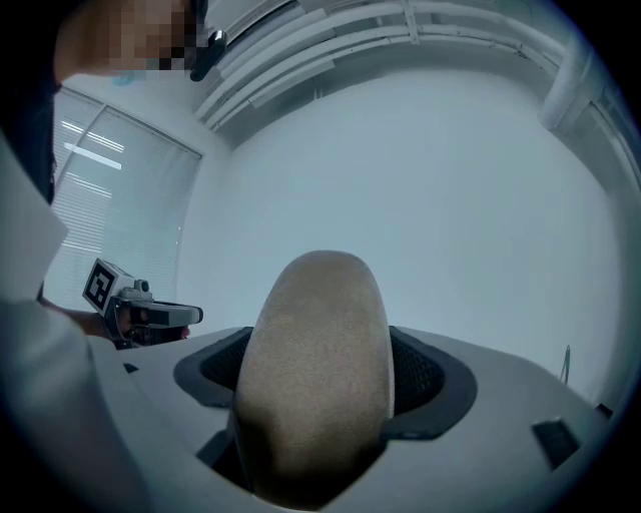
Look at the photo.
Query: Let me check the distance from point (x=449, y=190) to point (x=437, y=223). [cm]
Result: They're about 17.2 cm apart.
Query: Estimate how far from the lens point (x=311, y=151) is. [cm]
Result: Close to 87.3 cm.
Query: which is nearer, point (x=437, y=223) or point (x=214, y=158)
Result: Point (x=437, y=223).
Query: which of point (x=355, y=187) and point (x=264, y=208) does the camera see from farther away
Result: The more distant is point (x=264, y=208).
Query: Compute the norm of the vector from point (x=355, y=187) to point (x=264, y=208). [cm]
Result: 59.6 cm
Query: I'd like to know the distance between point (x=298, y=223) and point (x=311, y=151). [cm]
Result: 50.6 cm or so.
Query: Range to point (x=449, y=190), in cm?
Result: About 51.4 cm from the camera.
